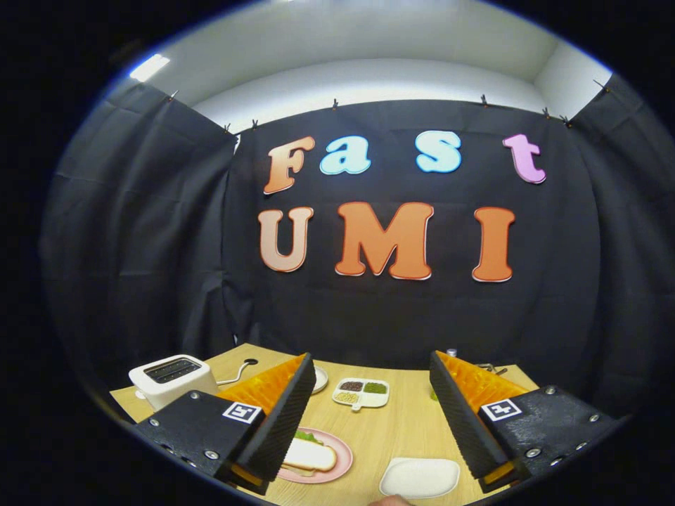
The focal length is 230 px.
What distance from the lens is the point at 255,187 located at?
1117 mm

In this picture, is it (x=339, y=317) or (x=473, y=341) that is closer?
(x=473, y=341)

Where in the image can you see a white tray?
[419,476]

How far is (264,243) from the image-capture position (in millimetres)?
1065

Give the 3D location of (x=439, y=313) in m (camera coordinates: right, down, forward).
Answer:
(0.353, 0.247, 0.730)

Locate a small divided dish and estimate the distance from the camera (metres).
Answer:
(360, 392), 0.529 metres

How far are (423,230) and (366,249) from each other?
220mm

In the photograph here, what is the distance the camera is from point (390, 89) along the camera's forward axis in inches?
35.70

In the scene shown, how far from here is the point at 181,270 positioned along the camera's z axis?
3.274 ft

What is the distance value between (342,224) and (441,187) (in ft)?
1.332

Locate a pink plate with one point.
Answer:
(342,460)

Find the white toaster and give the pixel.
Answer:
[170,376]

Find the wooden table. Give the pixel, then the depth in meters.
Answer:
(403,429), 0.358 meters

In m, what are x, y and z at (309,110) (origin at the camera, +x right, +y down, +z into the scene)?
(-0.201, -0.943, 1.092)

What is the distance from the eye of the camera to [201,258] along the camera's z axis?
3.582 ft

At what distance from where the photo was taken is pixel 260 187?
1.101m

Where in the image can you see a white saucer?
(320, 379)

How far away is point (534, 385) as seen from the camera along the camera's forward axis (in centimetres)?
38.1

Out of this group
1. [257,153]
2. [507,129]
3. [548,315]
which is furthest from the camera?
[257,153]

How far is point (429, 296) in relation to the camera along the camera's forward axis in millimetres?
746

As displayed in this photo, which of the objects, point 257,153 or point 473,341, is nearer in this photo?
point 473,341

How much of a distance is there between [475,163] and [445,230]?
1.123 ft

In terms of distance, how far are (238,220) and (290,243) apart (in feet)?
1.306
